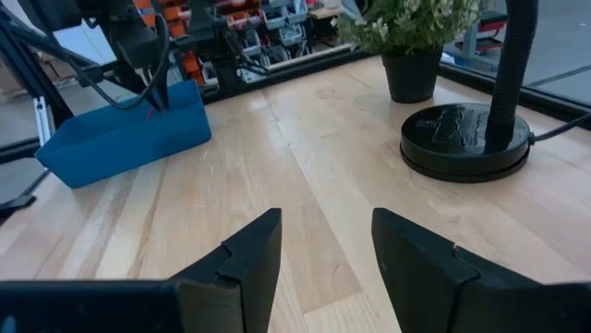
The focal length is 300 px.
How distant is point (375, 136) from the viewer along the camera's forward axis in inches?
15.72

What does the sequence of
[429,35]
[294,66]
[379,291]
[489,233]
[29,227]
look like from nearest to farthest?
[379,291] → [489,233] → [429,35] → [29,227] → [294,66]

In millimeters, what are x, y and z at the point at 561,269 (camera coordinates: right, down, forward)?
(179, 69, 201)

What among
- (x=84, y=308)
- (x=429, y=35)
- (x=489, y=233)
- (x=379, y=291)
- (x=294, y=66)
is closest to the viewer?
(x=84, y=308)

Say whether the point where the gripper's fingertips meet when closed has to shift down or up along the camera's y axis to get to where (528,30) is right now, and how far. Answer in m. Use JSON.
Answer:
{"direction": "up", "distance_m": 0.131}

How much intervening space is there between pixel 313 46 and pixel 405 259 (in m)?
2.275

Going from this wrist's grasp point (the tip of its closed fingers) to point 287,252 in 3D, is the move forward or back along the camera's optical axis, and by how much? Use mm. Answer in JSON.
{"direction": "forward", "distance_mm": 157}

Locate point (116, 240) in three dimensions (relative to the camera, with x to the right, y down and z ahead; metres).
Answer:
(-0.203, 0.082, 0.333)

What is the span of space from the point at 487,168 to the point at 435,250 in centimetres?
25.3

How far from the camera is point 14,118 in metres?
3.718

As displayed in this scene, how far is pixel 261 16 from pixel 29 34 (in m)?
1.707

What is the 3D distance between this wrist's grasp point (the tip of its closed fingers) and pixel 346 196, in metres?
0.207

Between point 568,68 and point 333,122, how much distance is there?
2.773m

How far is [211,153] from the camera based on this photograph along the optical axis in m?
0.466

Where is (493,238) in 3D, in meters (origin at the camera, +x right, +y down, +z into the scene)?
(0.154, 0.055, 0.232)

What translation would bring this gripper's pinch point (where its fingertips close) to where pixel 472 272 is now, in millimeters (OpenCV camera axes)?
(26, 3, -48)

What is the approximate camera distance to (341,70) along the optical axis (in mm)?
666

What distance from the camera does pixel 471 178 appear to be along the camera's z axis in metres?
0.285

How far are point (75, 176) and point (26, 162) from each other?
279 millimetres

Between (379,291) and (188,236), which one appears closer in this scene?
(379,291)

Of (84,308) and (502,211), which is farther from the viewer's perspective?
(502,211)

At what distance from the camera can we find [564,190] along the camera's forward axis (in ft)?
0.842

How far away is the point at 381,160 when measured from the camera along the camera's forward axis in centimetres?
35.2

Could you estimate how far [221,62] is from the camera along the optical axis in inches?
25.24

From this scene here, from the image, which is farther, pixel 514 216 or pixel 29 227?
pixel 29 227

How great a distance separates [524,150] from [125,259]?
410mm

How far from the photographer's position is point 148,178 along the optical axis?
0.440 meters
